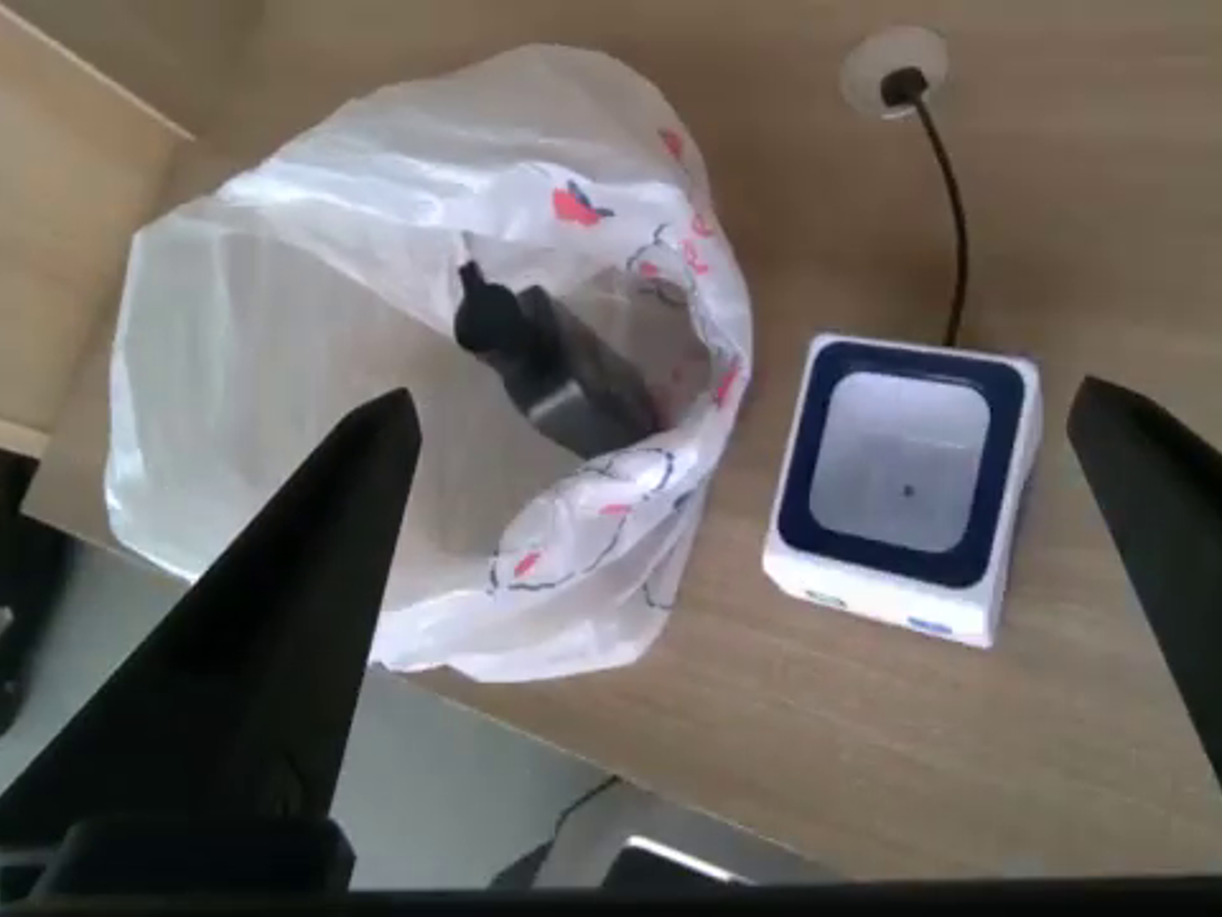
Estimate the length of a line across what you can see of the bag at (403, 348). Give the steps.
True size ≈ 30.0 cm
Edge pixels: (120, 314), (742, 390)
Size in the image = √((742 − 120)² + (390 − 314)²) = 627 px
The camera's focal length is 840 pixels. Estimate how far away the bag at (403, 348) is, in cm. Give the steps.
Distance from the camera = focal length × true size / size in the image = 840 × 30.0 / 627 = 40.2 cm
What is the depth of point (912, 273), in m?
0.41
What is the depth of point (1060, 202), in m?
0.39
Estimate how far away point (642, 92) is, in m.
0.46
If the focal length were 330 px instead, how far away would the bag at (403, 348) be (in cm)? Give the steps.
Distance from the camera = focal length × true size / size in the image = 330 × 30.0 / 627 = 15.8 cm
